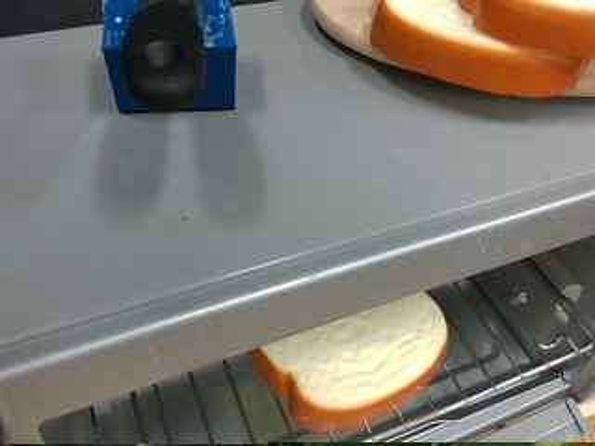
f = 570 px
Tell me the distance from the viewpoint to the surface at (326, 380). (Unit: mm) 269
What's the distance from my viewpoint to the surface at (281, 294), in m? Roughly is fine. 0.20
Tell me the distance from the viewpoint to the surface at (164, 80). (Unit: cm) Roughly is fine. 16
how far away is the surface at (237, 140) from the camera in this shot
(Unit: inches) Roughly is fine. 9
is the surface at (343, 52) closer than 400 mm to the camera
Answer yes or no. Yes
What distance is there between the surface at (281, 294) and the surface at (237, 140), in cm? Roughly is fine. 8
